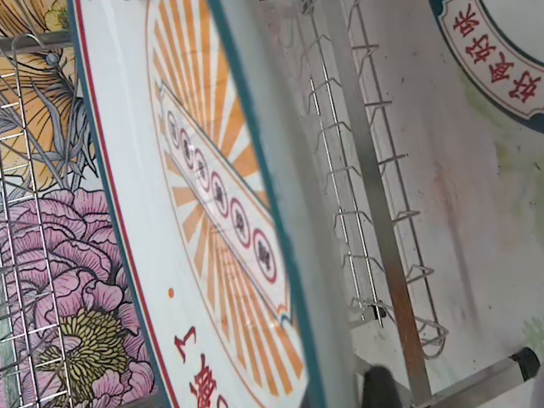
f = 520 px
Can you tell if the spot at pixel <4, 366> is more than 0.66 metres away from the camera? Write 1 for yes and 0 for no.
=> 0
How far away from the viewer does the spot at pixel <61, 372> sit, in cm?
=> 67.6 centimetres
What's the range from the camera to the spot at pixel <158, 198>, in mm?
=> 212 millimetres
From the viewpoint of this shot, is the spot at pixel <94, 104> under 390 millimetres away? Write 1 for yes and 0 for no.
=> 1
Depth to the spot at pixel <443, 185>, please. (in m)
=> 0.373 metres
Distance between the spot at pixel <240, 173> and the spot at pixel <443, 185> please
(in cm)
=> 27.3 centimetres
